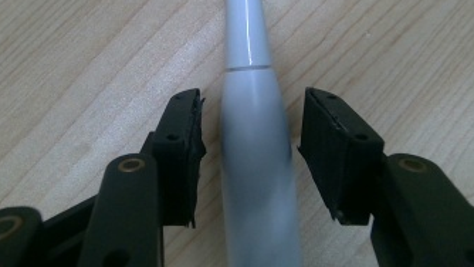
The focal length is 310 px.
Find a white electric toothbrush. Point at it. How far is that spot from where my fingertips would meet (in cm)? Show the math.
Where the fingertips would meet: at (246, 117), depth ~ 11.4 cm
White electric toothbrush: at (253, 139), depth ~ 9.6 cm
Ahead = object depth - fingertip depth = 9.6 - 11.4 = -1.8 cm
Right of the fingertips ~ 0.1 cm
Down from the fingertips ~ 0.6 cm
Total distance = sqrt(ahead**2 + right**2 + down**2) = sqrt((-1.8)**2 + 0.1**2 + 0.6**2) = 1.9 cm
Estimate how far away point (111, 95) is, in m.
0.117
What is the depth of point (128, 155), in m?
0.071
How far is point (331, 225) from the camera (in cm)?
11.6
